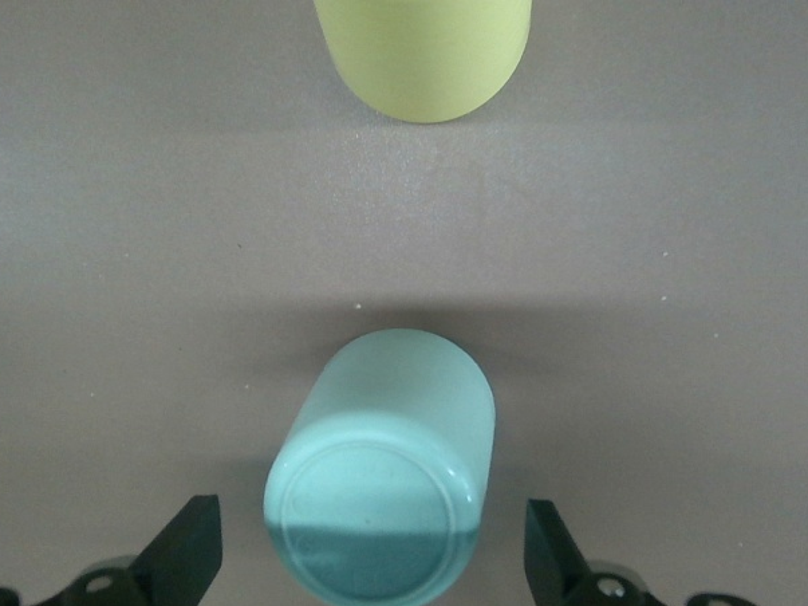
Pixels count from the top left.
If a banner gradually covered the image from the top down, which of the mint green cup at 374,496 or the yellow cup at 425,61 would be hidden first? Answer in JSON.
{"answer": "the yellow cup"}

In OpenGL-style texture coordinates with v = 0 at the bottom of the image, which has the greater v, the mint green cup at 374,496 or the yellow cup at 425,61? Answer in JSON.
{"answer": "the yellow cup"}

